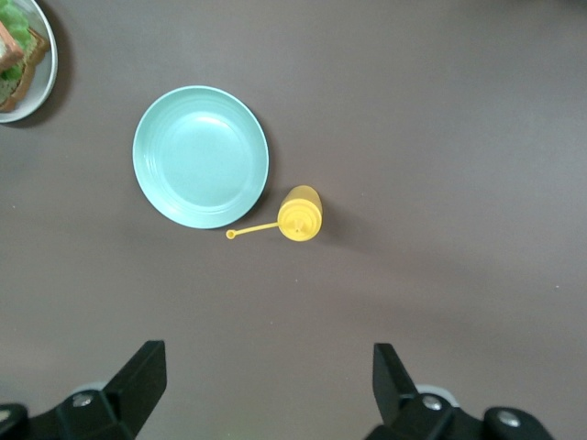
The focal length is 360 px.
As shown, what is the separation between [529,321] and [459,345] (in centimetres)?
10.5

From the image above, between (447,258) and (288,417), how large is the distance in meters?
0.369

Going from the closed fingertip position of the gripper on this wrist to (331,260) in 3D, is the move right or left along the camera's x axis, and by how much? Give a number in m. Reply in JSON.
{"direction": "right", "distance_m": 0.064}

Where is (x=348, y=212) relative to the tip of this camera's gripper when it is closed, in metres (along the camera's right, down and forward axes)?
(0.087, -0.073, 0.349)

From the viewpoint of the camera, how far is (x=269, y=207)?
20.68 inches

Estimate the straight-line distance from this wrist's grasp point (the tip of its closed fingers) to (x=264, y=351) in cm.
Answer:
43.9

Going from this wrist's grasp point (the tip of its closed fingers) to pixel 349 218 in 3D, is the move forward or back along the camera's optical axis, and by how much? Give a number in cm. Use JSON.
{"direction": "forward", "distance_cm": 35.1}

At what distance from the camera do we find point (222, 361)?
0.586m

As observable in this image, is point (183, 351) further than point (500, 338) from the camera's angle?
Yes

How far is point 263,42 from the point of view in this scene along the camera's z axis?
481 millimetres

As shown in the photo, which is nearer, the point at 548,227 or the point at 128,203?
the point at 548,227

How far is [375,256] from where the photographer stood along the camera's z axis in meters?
0.522

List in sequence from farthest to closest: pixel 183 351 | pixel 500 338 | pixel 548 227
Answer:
pixel 183 351, pixel 500 338, pixel 548 227

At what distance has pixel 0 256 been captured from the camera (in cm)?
58.9

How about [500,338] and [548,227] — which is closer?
[548,227]

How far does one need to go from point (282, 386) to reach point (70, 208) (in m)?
0.448

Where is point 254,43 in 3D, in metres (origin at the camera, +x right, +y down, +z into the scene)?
(-0.056, -0.243, 0.482)

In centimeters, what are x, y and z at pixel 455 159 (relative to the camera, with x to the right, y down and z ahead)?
(21.9, -8.4, 48.4)

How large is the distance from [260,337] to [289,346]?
1.87 inches

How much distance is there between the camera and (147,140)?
0.506 meters

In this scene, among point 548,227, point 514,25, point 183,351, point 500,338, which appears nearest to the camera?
point 514,25

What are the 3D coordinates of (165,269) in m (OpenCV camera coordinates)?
(-0.207, 0.076, 0.563)

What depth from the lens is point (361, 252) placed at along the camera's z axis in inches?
20.59

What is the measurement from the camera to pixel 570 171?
0.473m

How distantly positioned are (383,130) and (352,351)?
0.339 metres

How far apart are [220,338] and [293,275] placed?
0.165 m

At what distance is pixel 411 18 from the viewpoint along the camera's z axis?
45.7 cm
